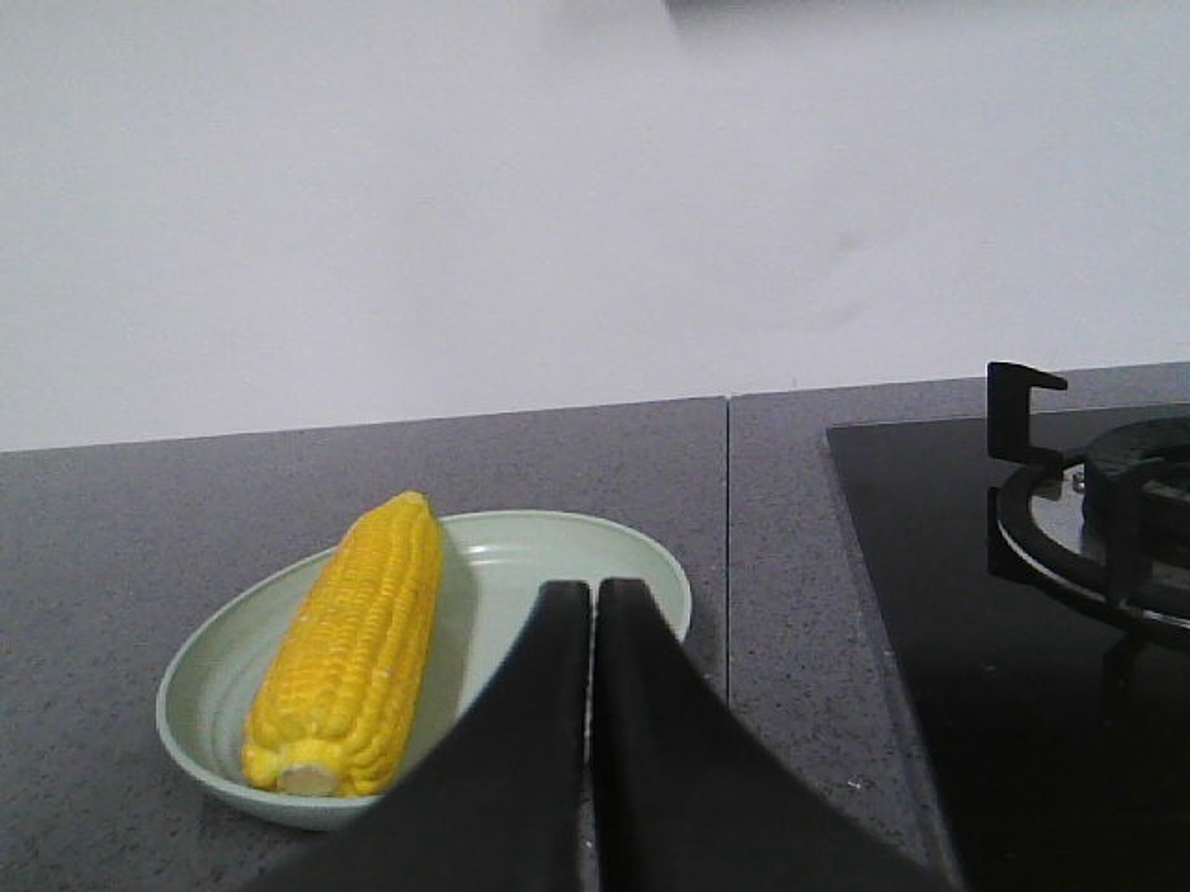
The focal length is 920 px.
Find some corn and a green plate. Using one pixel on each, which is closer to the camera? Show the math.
Corn: pixel (328, 720), depth ≈ 28.0 cm
Green plate: pixel (502, 552), depth ≈ 43.1 cm
Depths: 28.0 < 43.1
Answer: corn
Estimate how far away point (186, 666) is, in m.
0.339
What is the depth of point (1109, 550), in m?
0.364
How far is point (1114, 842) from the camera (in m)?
0.260
